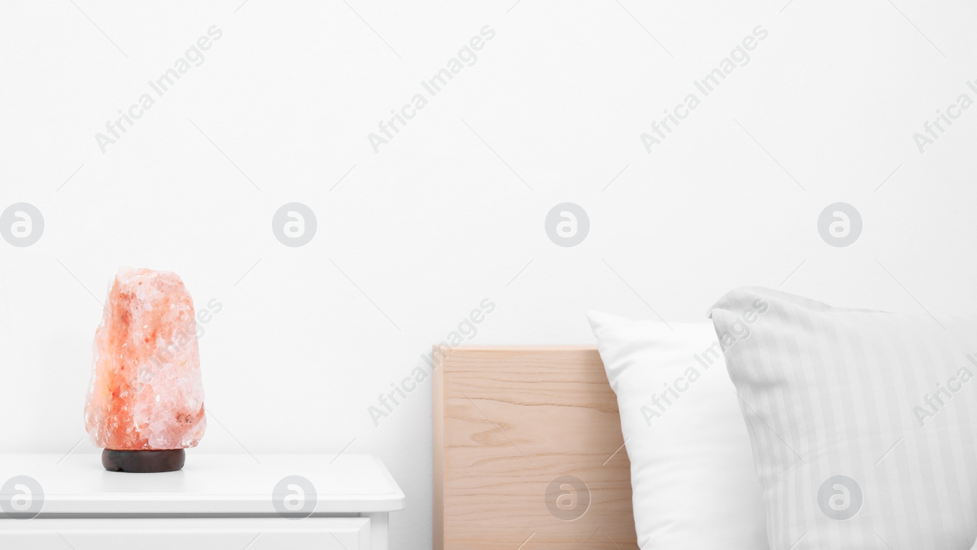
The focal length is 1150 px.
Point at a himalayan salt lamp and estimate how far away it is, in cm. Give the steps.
Location: (146, 374)
Endpoints: (144, 471), (151, 270)
Span in pixels = sqrt((151 - 144)^2 + (471 - 270)^2) = 201 px
Real span ≈ 20.5 cm
Distance = focal length * real span / span in pixels = 1150 * 20.5 / 201 = 117.3 cm
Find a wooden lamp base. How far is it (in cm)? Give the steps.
Location: (142, 461)
Endpoints: (102, 461), (184, 461)
Span in pixels = 184 - 102 = 82 px
Real span ≈ 8.4 cm
Distance = focal length * real span / span in pixels = 1150 * 8.4 / 82 = 117.8 cm
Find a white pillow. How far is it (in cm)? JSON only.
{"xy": [687, 471], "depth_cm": 113.8}
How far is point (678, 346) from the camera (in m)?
1.206
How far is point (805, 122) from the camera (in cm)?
146.0
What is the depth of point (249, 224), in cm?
137.0
